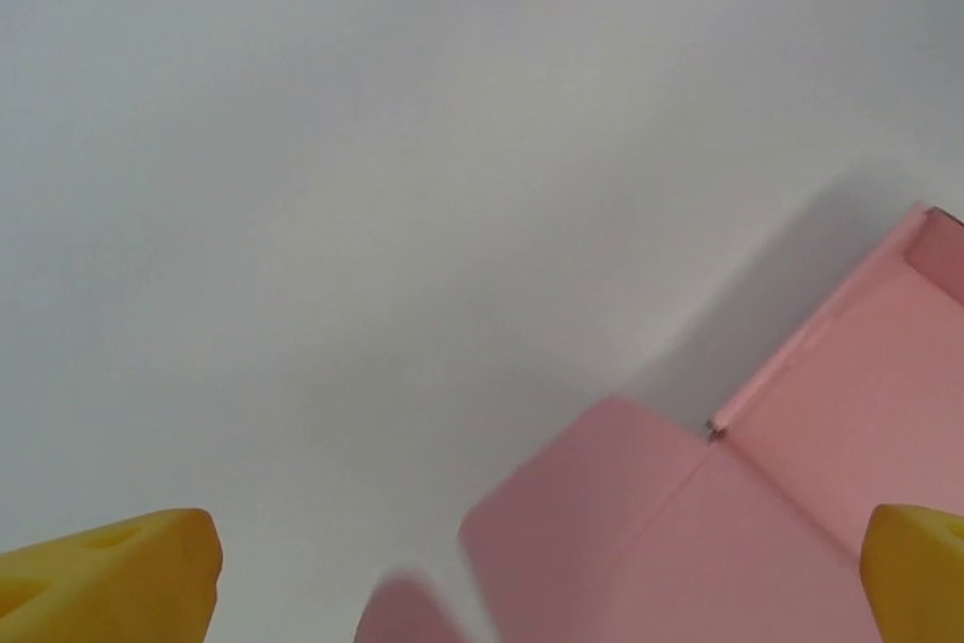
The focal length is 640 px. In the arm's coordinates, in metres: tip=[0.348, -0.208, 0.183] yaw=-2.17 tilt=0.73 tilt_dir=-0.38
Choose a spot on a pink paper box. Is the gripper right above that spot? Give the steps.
Pink paper box: pixel (656, 560)
Spot straight below the gripper: (609, 498)
Offset right in the picture ≈ 0.017 m
Offset up in the picture ≈ -0.023 m
Picture right, in the arm's axes = (cos(yaw), sin(yaw)) = (cos(-2.17), sin(-2.17)) = (-0.564, -0.826)
Picture up, in the arm's axes = (-sin(yaw), cos(yaw)) = (0.826, -0.564)
Move = offset right × picture right + offset up × picture up = 0.017 × (-0.564, -0.826) + (-0.023) × (0.826, -0.564) = (-0.029, -0.001) m
Target = tip + move = (0.348, -0.208) + (-0.029, -0.001) = (0.319, -0.209) m
Distance to move = √((-0.029)² + (-0.001)²) = 0.029 m
Lined up (within 0.02 m)? 0.029 ≥ 0.02, so no
